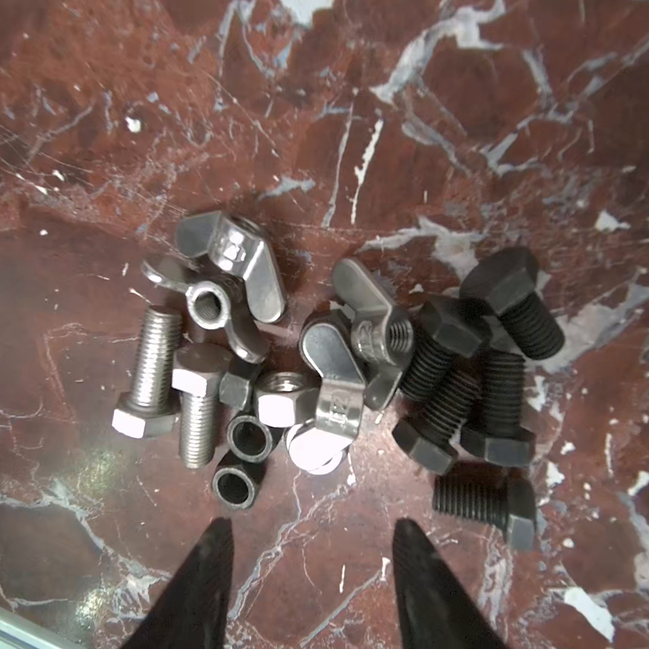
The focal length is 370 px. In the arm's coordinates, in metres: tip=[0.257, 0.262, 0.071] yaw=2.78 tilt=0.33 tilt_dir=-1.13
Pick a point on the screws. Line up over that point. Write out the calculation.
Screws: pixel (148, 364)
Where the gripper would land: (340, 444)
Error right in the image: about -0.081 m
Error up in the image: about 0.021 m
Image right, in the arm's axes = (cos(yaw), sin(yaw)) = (cos(2.78), sin(2.78)) = (-0.935, 0.354)
Image up, in the arm's axes = (-sin(yaw), cos(yaw)) = (-0.354, -0.935)
Move = error right * image right + error up * image up = -0.081 * (-0.935, 0.354) + 0.021 * (-0.354, -0.935) = (0.068, -0.048) m
New position = tip + move = (0.257, 0.262) + (0.068, -0.048) = (0.325, 0.214) m
Distance to move = sqrt(0.068^2 + (-0.048)^2) = 0.083 m
Already lined up (within 0.02 m)? 0.083 >= 0.02, so no
